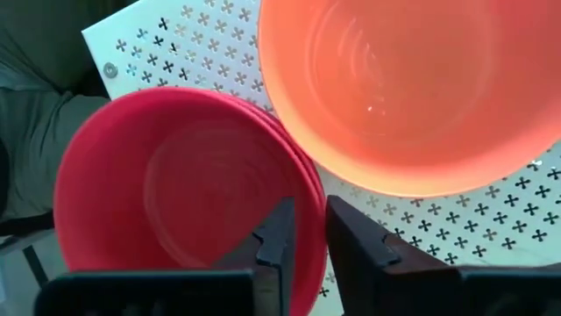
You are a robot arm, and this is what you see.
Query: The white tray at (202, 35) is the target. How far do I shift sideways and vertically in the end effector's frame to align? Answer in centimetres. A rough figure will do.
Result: left 6 centimetres; up 7 centimetres
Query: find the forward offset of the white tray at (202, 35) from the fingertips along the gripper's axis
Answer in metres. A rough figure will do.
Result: 0.09 metres
